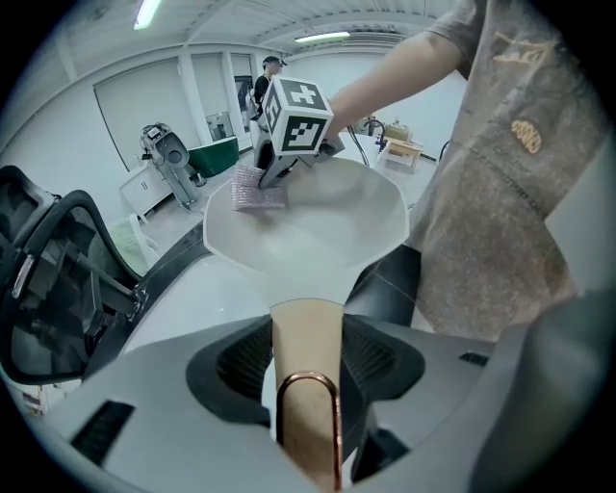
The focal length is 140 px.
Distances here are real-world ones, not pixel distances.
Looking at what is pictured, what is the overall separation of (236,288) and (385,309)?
24.5cm

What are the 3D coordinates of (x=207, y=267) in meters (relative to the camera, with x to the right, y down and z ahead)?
(-0.199, 0.044, 0.253)

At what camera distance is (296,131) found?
14.6cm

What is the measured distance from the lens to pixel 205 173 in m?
2.30

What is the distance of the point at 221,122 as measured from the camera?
252.3 centimetres

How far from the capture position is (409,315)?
185mm

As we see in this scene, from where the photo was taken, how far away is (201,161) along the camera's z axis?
205.0cm

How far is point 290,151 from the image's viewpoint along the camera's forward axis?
173mm

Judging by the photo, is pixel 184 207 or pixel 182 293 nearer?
pixel 182 293

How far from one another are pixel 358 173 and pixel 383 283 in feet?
0.71

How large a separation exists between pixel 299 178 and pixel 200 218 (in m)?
1.86

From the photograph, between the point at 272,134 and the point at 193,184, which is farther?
the point at 193,184

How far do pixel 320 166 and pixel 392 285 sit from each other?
0.902 ft

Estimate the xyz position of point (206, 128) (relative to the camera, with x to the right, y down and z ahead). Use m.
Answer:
(-2.196, -2.525, 2.242)

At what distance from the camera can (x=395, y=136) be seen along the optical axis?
243.5 cm

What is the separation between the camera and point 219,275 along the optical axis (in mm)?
244

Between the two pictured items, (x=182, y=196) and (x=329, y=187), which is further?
(x=182, y=196)
